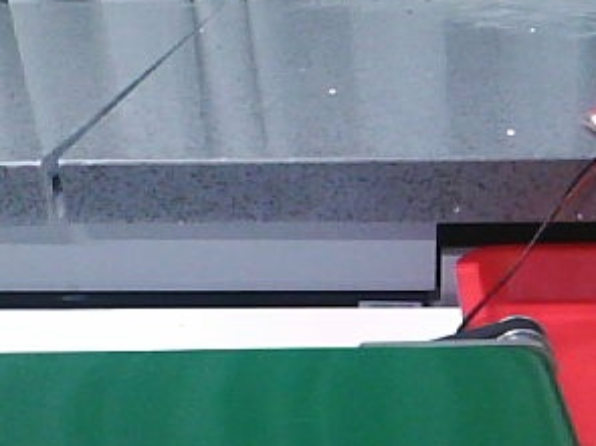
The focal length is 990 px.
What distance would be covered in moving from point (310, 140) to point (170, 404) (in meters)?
0.263

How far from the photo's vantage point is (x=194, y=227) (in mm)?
596

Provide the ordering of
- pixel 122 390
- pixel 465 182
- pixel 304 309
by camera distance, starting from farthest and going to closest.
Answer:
pixel 304 309
pixel 465 182
pixel 122 390

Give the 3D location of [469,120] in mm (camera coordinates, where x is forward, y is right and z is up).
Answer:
(633, 108, 65)

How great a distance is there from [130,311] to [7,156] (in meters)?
0.117

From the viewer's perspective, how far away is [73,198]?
1.911 feet

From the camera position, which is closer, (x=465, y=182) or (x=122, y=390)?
(x=122, y=390)

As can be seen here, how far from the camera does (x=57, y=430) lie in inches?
14.12

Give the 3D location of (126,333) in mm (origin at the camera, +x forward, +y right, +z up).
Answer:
(584, -101, -65)

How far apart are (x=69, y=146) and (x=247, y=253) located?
0.410 ft

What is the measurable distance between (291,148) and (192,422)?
0.849 ft

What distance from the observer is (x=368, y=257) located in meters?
0.600

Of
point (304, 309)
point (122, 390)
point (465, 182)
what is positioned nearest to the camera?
point (122, 390)

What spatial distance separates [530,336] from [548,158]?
0.556ft

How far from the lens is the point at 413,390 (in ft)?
1.227

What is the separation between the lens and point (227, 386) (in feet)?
1.259

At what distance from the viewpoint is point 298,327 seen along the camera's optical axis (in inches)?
22.88

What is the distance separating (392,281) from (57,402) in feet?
0.905

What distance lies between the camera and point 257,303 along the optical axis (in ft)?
2.032

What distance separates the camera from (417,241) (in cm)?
59.2

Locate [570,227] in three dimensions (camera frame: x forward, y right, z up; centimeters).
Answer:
(57.5, 15.8, -0.2)

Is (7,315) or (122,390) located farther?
(7,315)

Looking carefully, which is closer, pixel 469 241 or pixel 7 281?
pixel 469 241
